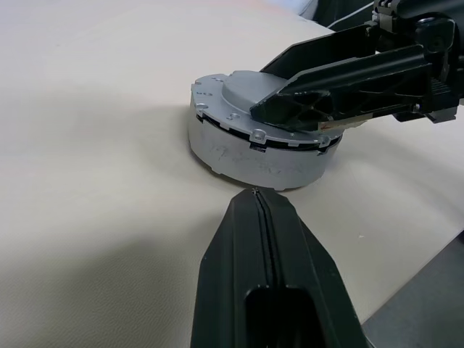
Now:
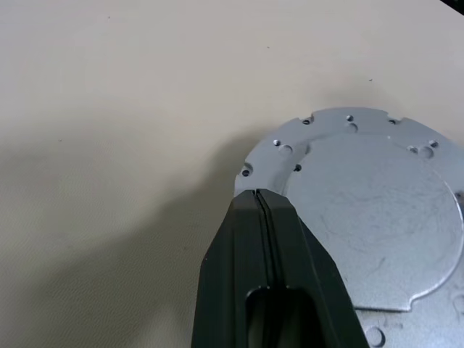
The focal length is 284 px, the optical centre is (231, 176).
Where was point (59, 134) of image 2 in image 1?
[104, 89]
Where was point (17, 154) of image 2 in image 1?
[77, 92]
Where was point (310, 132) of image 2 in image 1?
[251, 78]
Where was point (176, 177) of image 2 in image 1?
[168, 117]
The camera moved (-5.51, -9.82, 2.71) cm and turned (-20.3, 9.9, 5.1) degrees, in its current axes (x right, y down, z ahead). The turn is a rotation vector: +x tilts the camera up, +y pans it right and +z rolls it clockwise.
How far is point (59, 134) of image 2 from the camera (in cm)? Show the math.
Match in image 1: (104, 89)
Lens distortion: small
Corrected for the turn = (104, 89) rotated by (20.3, -9.9, -5.1) degrees = (-12, -41)
Disparity in y = -41 − 134 = -175 px
Pixels from centre = -41 − 176 = -217 px
Depth = (focal length × move down − pixels from centre × move ahead) / disparity = (284 × (-9.82) − (-217) × 2.71) / (-175) = (-2788.88 − (-588.07)) / (-175) = -2200.81 / (-175) = 12.6 cm
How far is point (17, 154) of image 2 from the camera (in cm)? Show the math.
Match in image 1: (77, 92)
Lens distortion: too large to triangulate
Depth ≈ 11.5 cm
